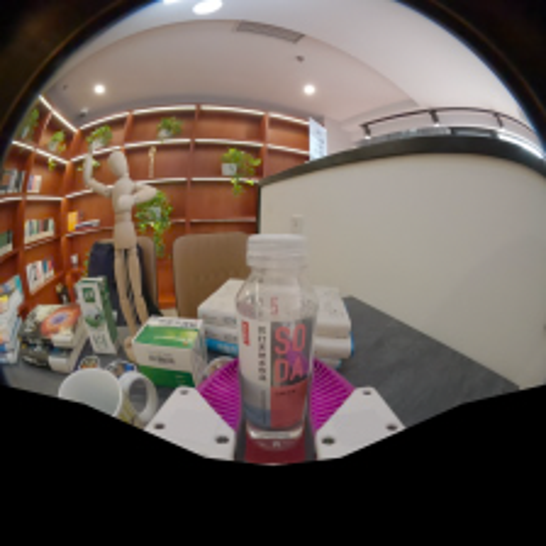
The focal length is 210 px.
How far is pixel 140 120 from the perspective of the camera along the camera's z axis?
1.570 metres

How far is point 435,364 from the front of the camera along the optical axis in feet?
0.854

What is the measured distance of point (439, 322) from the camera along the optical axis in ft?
1.079

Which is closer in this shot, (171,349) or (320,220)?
(171,349)

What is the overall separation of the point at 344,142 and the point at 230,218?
72.57 inches

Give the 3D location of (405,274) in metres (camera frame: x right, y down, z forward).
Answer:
(0.298, 0.005, 0.418)

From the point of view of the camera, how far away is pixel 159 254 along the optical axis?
2.059m

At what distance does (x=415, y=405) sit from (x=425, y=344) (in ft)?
0.580

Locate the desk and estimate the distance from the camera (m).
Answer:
[403,342], 0.343 m

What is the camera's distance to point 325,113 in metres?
2.091

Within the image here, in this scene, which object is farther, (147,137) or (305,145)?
(305,145)

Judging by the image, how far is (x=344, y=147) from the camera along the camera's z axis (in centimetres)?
238.2

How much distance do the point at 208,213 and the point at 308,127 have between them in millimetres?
1741

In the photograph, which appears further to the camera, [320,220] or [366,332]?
[320,220]

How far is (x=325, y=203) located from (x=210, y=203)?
71.70 inches

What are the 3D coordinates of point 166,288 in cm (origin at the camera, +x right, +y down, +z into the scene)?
(-121.6, 19.3, 219.4)

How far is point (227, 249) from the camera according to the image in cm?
95.4

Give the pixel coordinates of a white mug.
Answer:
(110, 391)

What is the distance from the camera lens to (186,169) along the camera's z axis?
77.83 inches
